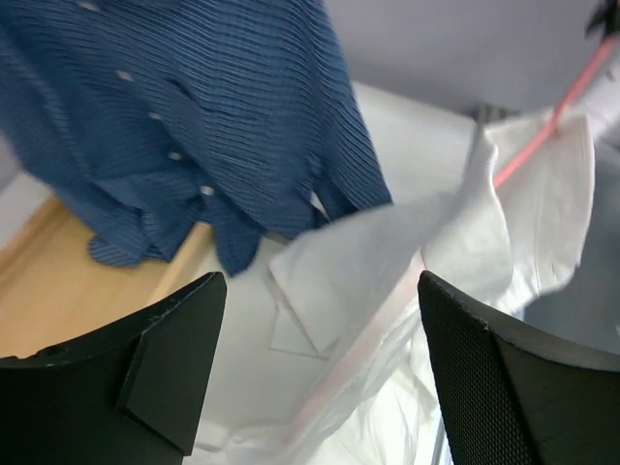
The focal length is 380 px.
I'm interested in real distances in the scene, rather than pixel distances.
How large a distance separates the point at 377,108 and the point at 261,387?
22.39 inches

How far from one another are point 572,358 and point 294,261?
51.7cm

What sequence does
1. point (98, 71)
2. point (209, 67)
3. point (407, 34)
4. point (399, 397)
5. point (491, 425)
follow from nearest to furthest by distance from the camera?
point (491, 425), point (209, 67), point (98, 71), point (399, 397), point (407, 34)

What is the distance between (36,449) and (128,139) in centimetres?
53.0

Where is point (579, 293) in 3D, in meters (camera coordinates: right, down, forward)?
(0.418, 0.095, 0.591)

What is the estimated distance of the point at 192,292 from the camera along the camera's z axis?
4.75 inches

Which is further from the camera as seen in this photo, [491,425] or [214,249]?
[214,249]

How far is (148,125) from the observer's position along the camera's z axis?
0.516 meters

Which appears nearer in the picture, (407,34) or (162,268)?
(162,268)

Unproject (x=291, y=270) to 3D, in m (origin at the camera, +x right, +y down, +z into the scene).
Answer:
(-0.036, 0.057, 0.574)

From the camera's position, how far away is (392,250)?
0.554 m

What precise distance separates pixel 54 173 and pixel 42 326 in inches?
8.23

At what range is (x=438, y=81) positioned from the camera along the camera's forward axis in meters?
0.775

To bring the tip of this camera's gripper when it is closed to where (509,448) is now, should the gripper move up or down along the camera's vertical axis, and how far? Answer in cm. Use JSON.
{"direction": "down", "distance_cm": 2.5}

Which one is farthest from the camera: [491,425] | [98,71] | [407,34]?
[407,34]

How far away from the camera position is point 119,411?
0.245 ft

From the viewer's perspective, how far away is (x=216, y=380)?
0.495m

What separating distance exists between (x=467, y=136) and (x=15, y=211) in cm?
81.2

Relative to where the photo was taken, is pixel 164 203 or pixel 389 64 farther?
pixel 389 64

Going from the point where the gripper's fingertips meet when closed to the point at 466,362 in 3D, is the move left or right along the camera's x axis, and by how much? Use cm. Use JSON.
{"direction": "right", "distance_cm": 3.9}

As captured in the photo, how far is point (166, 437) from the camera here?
0.096 metres

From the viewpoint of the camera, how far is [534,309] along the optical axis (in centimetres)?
57.3

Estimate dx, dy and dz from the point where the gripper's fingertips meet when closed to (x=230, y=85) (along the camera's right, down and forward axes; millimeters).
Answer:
(-84, -163, 219)

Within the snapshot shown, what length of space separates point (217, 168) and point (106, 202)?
187 millimetres

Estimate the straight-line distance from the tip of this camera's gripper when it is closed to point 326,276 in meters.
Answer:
0.424

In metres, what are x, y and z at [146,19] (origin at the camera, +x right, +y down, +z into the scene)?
(-0.148, -0.188, 0.330)

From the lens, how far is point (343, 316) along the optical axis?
0.549 m
